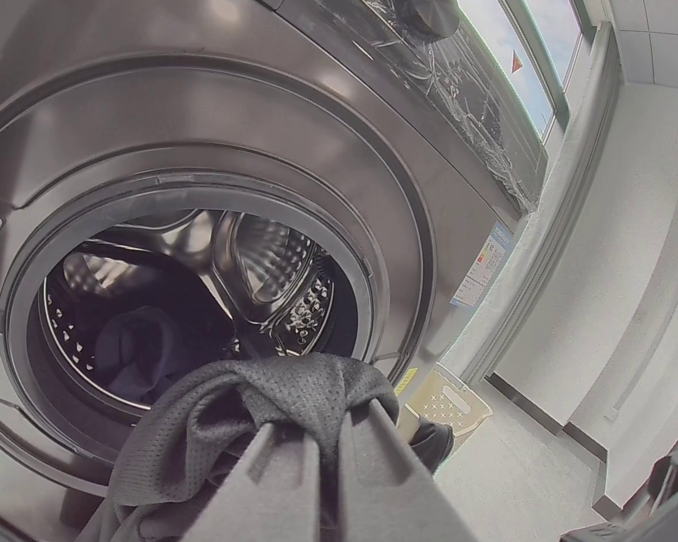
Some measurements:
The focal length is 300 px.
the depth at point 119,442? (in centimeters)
Its depth is about 24.4 centimeters.
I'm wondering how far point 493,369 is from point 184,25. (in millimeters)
2581 millimeters
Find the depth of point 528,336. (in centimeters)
Point 528,336 sits about 206.4 centimeters away.
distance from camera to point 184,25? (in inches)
4.3 inches, roughly.
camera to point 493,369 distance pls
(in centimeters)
Roughly 217.2 centimeters.
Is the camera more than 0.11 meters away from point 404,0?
yes
